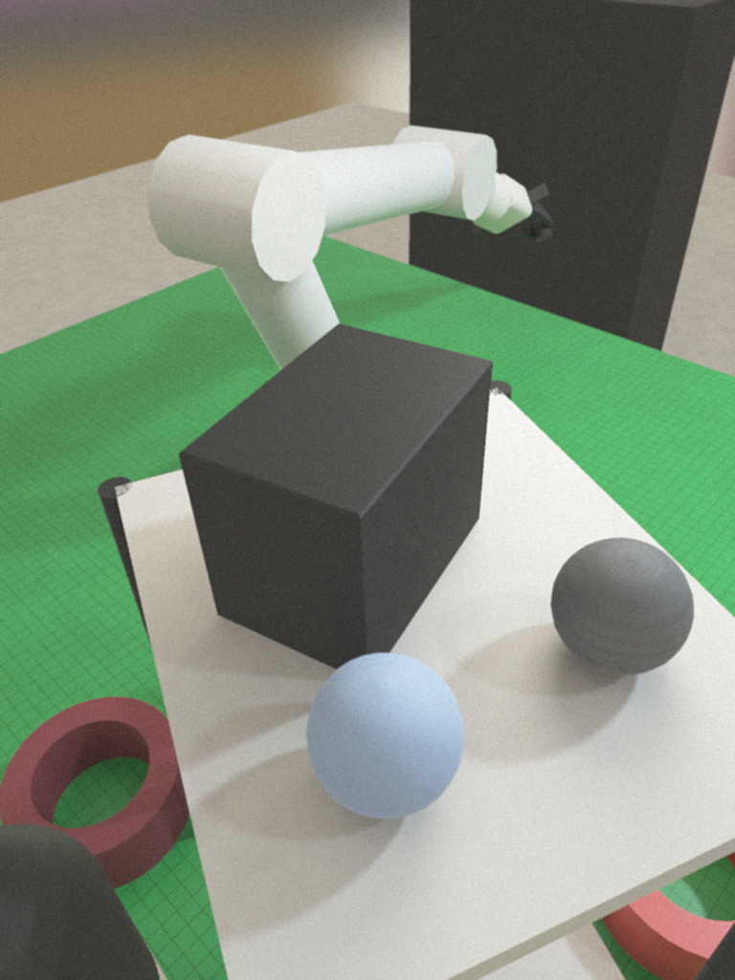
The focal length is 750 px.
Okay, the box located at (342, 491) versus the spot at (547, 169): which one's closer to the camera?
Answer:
The box located at (342, 491).
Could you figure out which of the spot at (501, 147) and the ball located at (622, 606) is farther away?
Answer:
The spot at (501, 147).
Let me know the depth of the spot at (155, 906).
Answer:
Around 47.0 cm.
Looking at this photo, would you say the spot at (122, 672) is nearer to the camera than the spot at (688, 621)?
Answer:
No.
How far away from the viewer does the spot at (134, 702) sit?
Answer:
Around 52.9 cm.
